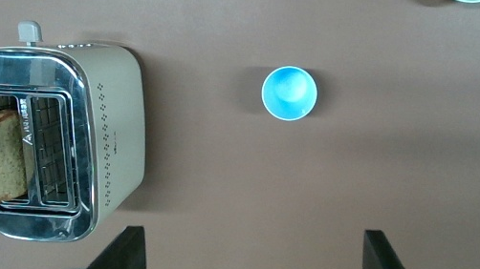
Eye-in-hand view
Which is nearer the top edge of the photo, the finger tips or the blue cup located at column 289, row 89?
The blue cup located at column 289, row 89
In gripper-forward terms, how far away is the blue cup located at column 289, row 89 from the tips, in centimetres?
44cm
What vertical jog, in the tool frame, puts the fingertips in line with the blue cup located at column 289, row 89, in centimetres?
Up: 6cm
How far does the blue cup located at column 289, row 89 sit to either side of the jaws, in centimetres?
Right: 3cm
